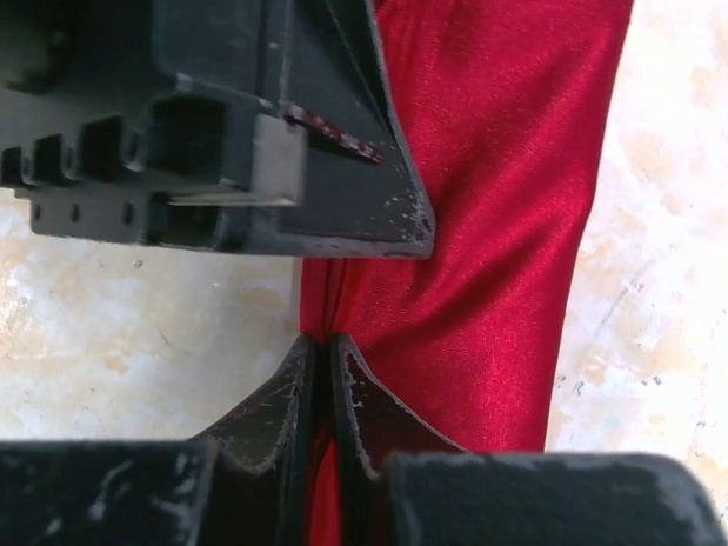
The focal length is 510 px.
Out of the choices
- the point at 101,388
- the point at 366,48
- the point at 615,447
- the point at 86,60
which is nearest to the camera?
the point at 86,60

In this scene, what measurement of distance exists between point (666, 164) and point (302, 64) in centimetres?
13.7

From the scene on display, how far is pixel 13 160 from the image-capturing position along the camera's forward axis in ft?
0.299

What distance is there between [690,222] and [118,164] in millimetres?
180

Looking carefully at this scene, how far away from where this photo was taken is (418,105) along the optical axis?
0.157 metres

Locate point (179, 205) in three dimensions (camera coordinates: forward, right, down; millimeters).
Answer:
(74, -27, -10)

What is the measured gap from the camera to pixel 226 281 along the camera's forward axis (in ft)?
0.487

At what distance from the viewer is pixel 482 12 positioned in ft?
0.528

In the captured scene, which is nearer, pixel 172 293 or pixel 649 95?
pixel 172 293

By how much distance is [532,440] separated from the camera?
0.160m

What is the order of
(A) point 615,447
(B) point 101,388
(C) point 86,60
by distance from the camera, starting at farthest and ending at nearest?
(A) point 615,447
(B) point 101,388
(C) point 86,60

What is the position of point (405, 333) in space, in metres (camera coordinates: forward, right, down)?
(0.155, 0.012, 0.018)

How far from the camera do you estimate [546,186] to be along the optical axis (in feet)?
0.527

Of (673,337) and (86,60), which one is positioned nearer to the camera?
(86,60)

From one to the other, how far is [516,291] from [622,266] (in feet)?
0.138

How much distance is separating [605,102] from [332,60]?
10.5 cm

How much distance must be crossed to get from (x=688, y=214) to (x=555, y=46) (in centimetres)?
7.3

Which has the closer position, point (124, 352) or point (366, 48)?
point (366, 48)

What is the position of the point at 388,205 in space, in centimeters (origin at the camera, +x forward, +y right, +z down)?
(12.6, 0.6, -1.7)

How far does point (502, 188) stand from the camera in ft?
0.517

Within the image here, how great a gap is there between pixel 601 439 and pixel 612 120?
10.5cm

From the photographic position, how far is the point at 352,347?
131 millimetres

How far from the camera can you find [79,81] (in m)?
0.066
